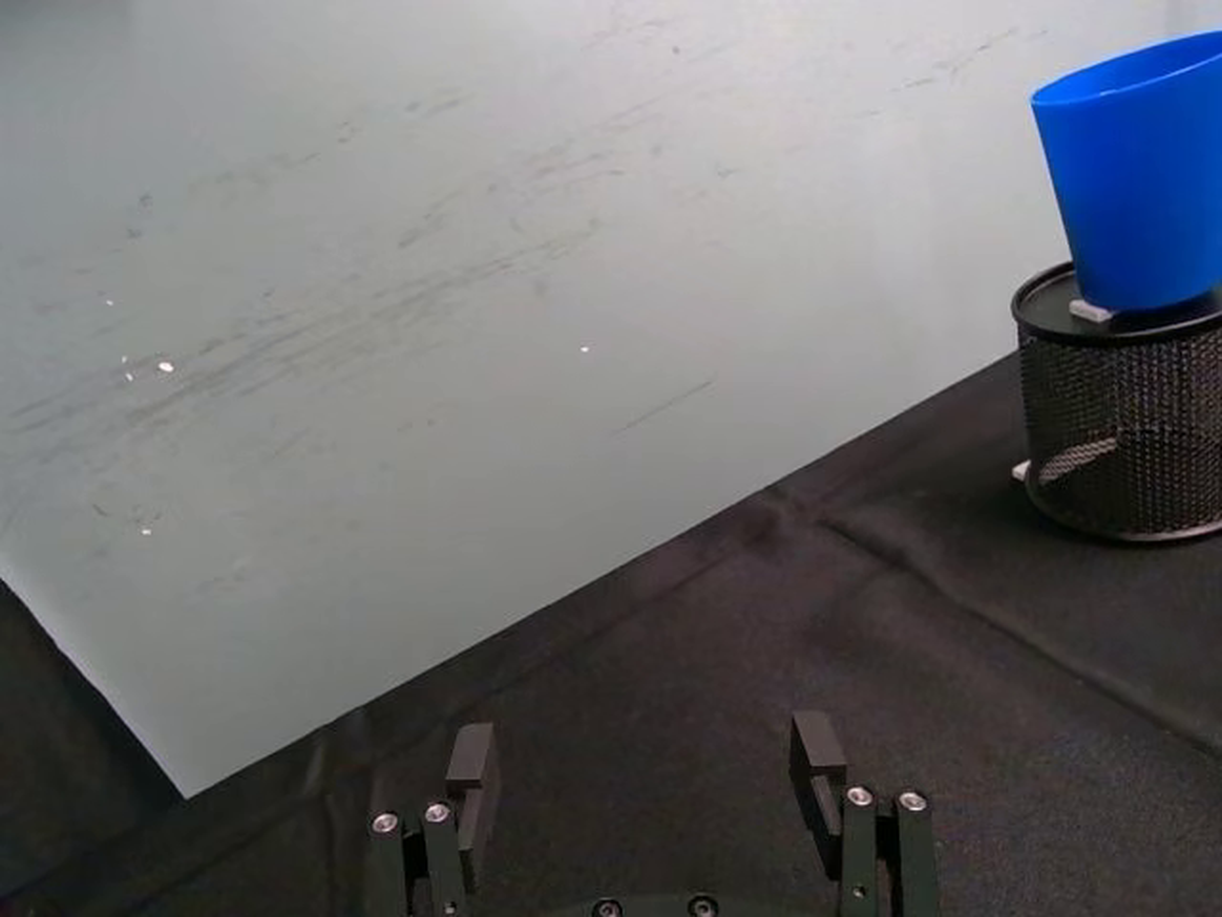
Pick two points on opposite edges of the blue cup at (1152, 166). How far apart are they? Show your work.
Actual size ≈ 9.2 cm
Edge pixels: (1123, 55), (1187, 299)
Size in pixels = √((1187 - 1123)² + (299 - 55)²) = 252 px
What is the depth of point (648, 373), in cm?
73.8
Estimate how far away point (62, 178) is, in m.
0.539
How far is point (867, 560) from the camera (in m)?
0.368
